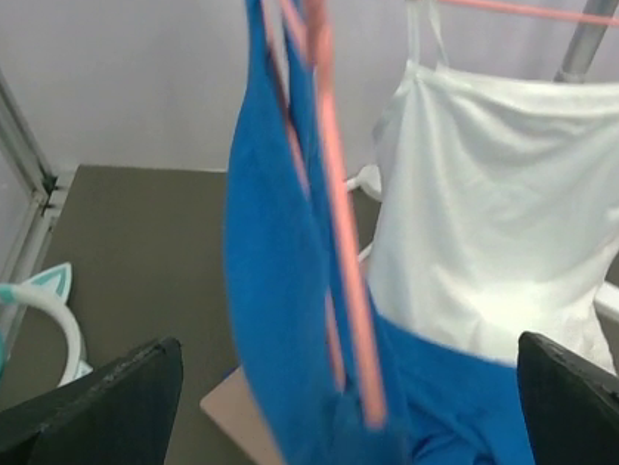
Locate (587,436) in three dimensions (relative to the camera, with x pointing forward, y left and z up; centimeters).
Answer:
(9.9, -5.0, -3.7)

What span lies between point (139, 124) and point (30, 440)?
2.151ft

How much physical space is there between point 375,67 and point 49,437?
58.3 centimetres

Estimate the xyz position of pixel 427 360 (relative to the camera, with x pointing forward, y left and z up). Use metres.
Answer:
(0.510, -0.107, -0.116)

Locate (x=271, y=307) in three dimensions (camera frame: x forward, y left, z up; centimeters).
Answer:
(25.5, 1.7, -3.3)

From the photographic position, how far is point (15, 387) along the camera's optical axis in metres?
0.57

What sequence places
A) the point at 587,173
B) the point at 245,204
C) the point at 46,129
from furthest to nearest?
the point at 46,129
the point at 587,173
the point at 245,204

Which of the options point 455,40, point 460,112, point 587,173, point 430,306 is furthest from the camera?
point 455,40

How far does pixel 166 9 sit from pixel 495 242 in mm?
390

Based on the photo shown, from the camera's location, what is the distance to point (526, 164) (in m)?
0.49

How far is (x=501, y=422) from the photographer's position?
466 millimetres

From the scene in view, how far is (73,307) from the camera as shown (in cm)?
62.5

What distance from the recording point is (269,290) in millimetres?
257

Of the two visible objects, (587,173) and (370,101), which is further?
(370,101)

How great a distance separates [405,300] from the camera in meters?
0.53

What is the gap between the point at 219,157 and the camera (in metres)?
0.73

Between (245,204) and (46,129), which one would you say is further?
(46,129)

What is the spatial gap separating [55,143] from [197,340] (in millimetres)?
320

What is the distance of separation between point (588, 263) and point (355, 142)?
301 millimetres

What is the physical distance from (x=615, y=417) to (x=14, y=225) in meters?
0.75

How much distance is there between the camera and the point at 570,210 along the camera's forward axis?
20.39 inches

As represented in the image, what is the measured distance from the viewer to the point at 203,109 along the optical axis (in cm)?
67.8

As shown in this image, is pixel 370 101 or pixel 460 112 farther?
pixel 370 101
